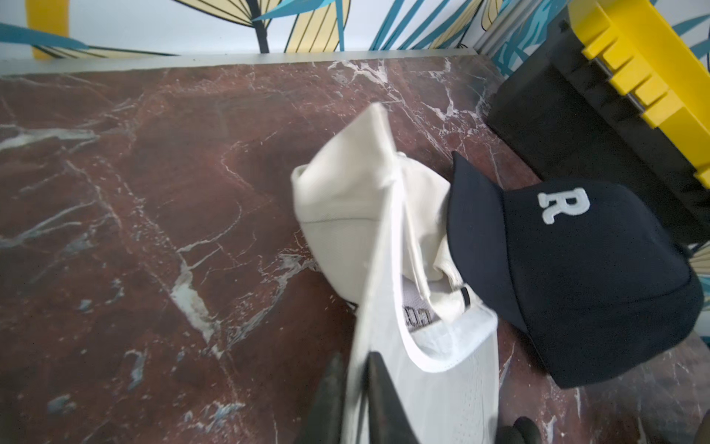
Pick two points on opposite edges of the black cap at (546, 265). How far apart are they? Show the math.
Physical size ≈ 14.9 cm
Edge pixels: (496, 311), (630, 191)
Size in the image = √((630 - 496)² + (311 - 191)²) = 180 px
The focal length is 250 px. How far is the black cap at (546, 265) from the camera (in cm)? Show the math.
Depth = focal length × physical size / size in the image = 250 × 14.9 / 180 = 20.7 cm
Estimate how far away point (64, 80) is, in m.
0.155
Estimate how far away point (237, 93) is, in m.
0.208
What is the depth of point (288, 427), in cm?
13.7
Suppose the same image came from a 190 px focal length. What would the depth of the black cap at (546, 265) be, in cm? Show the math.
Depth = focal length × physical size / size in the image = 190 × 14.9 / 180 = 15.7 cm
